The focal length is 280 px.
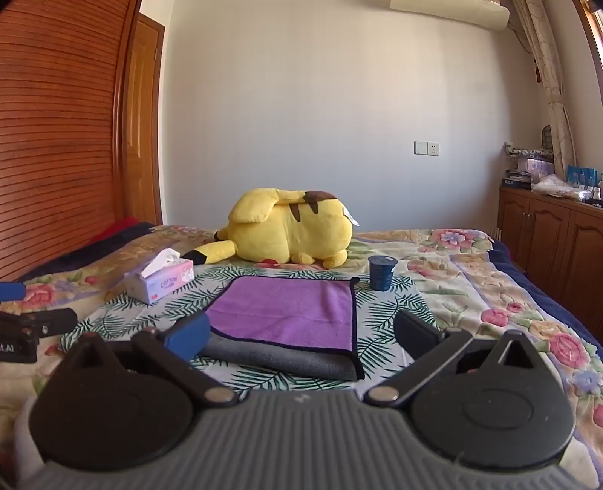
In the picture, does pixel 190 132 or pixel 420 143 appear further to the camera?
pixel 190 132

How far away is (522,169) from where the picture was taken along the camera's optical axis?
1309 mm

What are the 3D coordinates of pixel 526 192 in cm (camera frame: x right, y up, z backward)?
(130.3, 32.6, -122.2)

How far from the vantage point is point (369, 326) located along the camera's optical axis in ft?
1.52

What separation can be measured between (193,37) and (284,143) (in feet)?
3.94

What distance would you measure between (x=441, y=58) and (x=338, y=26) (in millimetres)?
728

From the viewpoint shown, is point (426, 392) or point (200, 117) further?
point (200, 117)

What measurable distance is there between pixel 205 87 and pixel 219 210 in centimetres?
93.0

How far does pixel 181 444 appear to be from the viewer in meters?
0.04

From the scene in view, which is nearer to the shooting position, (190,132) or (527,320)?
(527,320)

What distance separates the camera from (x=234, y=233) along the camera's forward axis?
813 millimetres

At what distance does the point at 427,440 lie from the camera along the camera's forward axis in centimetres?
4.2

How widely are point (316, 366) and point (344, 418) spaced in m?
0.31

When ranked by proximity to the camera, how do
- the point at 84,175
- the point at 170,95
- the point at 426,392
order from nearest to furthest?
the point at 426,392 < the point at 84,175 < the point at 170,95

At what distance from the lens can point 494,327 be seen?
0.44 meters

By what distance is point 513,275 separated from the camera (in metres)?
0.69

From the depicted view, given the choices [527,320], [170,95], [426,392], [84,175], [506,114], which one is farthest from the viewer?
[170,95]

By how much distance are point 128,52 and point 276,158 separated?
3.805ft

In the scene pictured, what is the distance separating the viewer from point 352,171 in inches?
67.55

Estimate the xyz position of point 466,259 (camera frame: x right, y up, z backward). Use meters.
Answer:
(0.544, -0.040, -0.821)

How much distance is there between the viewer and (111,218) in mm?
909

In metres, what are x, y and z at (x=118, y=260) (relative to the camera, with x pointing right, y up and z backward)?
(-0.572, -0.039, -0.721)

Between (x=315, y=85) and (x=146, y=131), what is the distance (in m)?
1.24
